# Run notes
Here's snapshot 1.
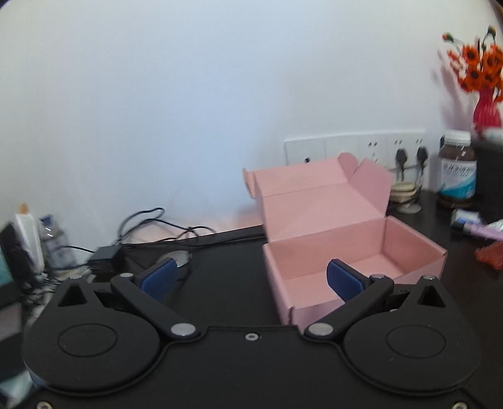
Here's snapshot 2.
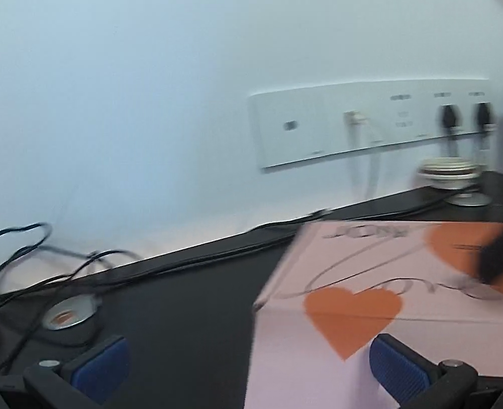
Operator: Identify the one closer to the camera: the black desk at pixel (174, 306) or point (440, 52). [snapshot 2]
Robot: The black desk at pixel (174, 306).
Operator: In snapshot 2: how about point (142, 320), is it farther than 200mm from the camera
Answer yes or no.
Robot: Yes.
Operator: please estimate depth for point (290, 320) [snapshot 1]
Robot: 172mm.
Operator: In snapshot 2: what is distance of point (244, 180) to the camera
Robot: 449mm.
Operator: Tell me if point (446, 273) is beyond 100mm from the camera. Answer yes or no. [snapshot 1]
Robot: Yes.
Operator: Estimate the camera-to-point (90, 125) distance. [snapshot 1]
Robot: 395mm.
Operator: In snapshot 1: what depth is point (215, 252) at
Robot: 388mm.
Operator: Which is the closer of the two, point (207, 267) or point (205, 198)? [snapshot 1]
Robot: Point (207, 267).
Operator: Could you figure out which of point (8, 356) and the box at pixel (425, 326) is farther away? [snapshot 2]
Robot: Point (8, 356).
